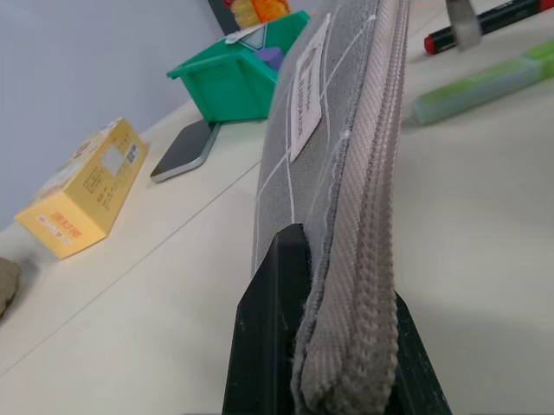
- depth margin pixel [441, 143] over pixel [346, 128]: 13.8 cm.
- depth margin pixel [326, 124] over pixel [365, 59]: 2.1 cm.
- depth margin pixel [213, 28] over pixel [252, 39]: 45.7 cm.
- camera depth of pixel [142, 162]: 47.5 cm.
